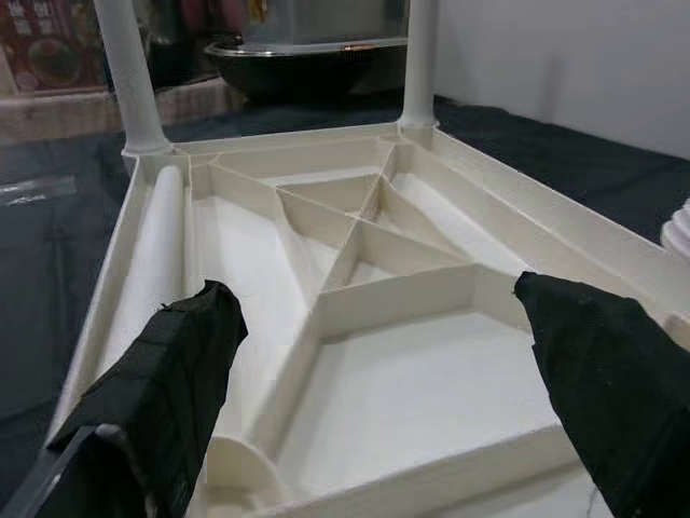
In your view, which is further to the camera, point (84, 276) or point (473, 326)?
point (84, 276)

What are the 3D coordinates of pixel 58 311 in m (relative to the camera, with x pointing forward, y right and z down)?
(0.285, -0.188, 0.034)

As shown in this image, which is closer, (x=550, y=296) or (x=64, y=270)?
(x=550, y=296)

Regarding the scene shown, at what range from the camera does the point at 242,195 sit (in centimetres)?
40.1

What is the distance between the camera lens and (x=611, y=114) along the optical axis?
0.588m

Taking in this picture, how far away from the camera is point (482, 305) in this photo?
0.250 meters

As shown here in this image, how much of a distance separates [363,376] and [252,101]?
2.483 feet

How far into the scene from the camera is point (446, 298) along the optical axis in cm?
24.9

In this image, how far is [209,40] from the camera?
0.933 meters

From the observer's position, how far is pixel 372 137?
51.3 cm

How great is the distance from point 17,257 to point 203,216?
5.62 inches

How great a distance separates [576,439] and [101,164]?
56.8 cm

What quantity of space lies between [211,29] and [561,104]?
0.718 m

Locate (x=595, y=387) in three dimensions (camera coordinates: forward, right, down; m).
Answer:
(0.074, 0.042, 0.022)

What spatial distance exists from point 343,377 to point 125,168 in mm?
411

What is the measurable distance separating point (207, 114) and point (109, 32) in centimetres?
51.9

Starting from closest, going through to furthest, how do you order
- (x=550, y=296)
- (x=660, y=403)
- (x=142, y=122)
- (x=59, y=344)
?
(x=660, y=403) < (x=550, y=296) < (x=59, y=344) < (x=142, y=122)

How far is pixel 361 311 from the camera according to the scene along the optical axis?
0.783 feet

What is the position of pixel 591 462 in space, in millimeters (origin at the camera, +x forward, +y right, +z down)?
(76, 42, 35)

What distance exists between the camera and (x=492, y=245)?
0.325 meters

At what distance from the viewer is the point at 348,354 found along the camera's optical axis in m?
0.229

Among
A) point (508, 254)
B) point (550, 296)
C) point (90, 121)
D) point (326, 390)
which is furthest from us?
point (90, 121)

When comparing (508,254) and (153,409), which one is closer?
(153,409)
